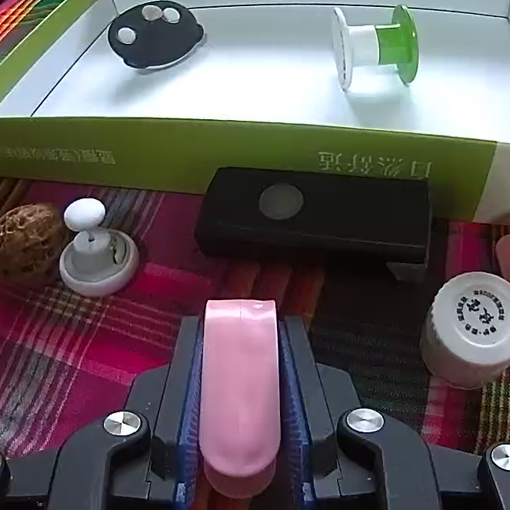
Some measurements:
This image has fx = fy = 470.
**Question:** What does the small white knobbed holder located at (101, 261) measure across in millimeters? No need to be exact. Format: JSON
**Answer:** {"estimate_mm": 21}

**Question:** which one is more distant the small white knobbed holder located at (101, 261) or the green-and-white box located at (498, 125)
Format: JSON
**Answer:** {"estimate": "green-and-white box"}

**Question:** Where along the depth axis is the brown walnut-like ball located at (28, 236), counting from the camera in millimeters? No need to be exact. Format: JSON
**Answer:** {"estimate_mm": 139}

